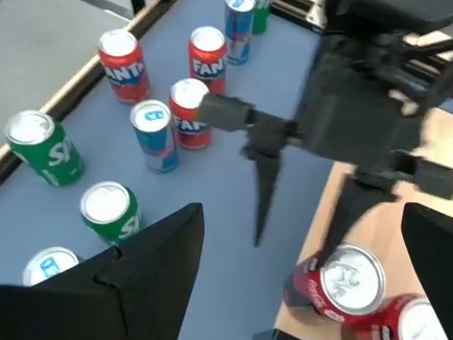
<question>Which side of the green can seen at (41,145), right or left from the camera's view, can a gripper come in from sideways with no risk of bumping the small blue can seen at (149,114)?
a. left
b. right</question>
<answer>a</answer>
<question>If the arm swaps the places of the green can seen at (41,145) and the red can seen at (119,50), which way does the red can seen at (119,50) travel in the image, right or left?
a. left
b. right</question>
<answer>a</answer>
